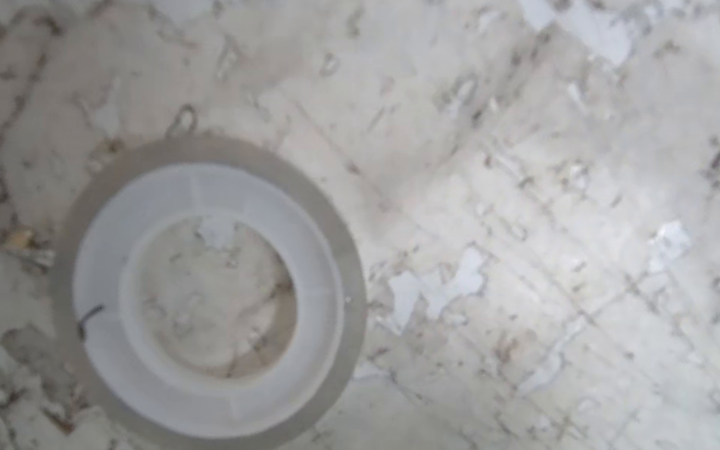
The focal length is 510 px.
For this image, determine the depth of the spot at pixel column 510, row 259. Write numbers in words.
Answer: Nine centimetres.
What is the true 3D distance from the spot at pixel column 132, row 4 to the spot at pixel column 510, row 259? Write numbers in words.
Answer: Seven centimetres.
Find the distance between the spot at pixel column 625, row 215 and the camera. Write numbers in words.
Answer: Nine centimetres.
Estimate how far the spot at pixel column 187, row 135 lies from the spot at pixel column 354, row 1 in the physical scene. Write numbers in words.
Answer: Three centimetres.
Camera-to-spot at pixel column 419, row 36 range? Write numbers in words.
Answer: Eight centimetres.
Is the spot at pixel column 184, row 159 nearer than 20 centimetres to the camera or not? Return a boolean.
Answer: True
